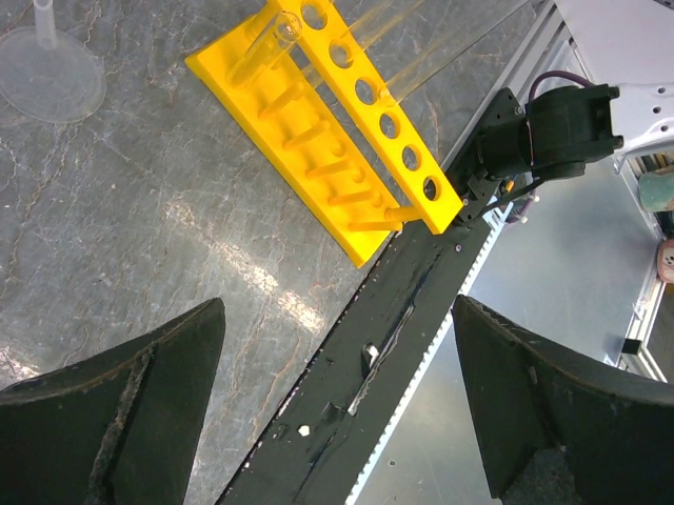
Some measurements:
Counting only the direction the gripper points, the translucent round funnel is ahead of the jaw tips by 19 centimetres.
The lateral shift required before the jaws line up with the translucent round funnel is 20 centimetres left.
